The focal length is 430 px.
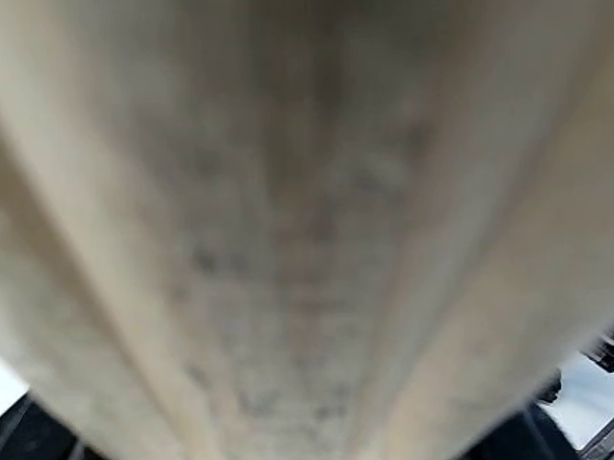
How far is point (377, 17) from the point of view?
1.41 inches

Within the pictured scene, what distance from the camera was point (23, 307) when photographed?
4.5 centimetres

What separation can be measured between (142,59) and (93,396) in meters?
0.041

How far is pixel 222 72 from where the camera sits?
1.44 inches

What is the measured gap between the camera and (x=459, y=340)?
0.051 meters

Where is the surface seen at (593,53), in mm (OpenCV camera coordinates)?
(24, -15, 39)

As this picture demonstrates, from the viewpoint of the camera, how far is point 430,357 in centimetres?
5.2

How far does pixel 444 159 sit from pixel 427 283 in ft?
0.044

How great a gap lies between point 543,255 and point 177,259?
1.46 inches

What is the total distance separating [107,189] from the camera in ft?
0.133

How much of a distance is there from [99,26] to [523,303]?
0.159 feet

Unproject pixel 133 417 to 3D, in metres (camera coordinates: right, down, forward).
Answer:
(-0.024, 0.025, 0.056)

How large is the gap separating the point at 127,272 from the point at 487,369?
0.043 meters

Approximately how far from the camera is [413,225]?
42 mm

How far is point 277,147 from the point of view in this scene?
0.038 metres

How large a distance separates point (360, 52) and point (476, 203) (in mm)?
18

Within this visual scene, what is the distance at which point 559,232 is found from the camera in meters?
0.044

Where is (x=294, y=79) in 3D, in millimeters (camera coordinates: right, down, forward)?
(-1, -12, 37)
